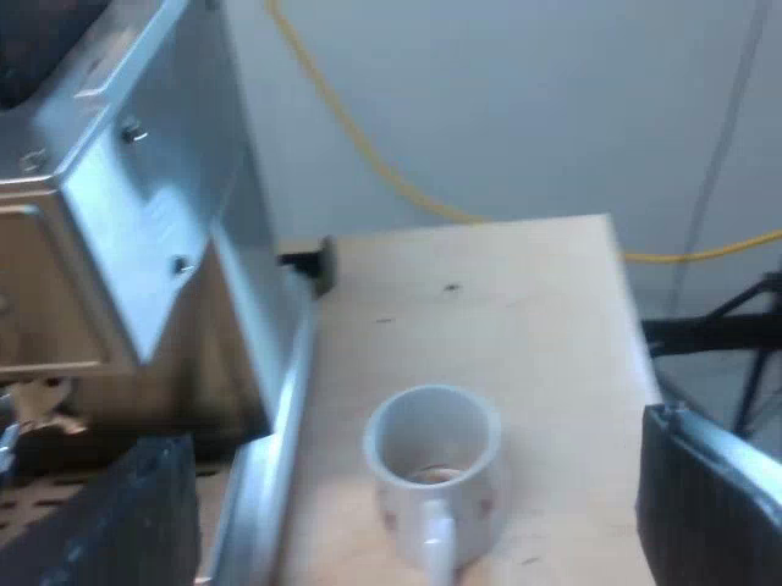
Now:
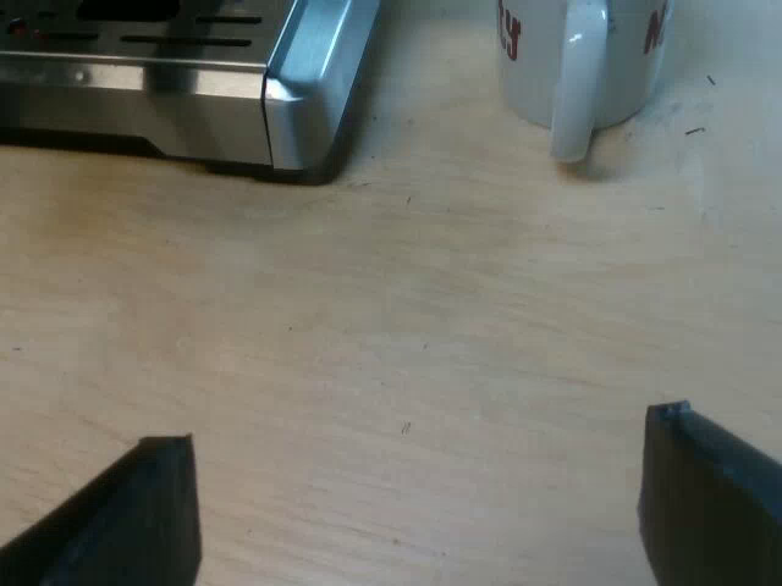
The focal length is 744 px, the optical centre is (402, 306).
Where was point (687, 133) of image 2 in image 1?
[525, 563]
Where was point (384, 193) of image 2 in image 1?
out of view
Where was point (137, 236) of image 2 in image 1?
out of view
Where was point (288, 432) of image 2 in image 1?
out of view
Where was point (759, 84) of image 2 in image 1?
[569, 512]
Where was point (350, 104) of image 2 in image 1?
[271, 567]
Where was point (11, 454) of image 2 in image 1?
out of view
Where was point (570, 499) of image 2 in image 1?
out of view
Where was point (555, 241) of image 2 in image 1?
out of view
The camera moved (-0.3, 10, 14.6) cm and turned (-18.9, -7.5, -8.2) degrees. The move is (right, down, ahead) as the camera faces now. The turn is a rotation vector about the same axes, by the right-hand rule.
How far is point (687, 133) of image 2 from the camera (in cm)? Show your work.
In image 1: (525, 563)
Lens distortion: small
With the camera's turn undone = (525, 563) rotated by (18.9, 7.5, 8.2) degrees = (598, 333)
Parallax in y = 333 - 133 = 200 px
Pixels from centre = 333 - 306 = 27 px
Depth = (focal length * move down - pixels from centre * move ahead) / parallax = (744 * 10 - 27 * 14.6) / 200 = (7440 - 394.2) / 200 = 7045.8 / 200 = 35.2 cm
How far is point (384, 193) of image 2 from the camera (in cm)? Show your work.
In image 1: out of view, so can't triangulate
Estimated depth ≈ 36.3 cm
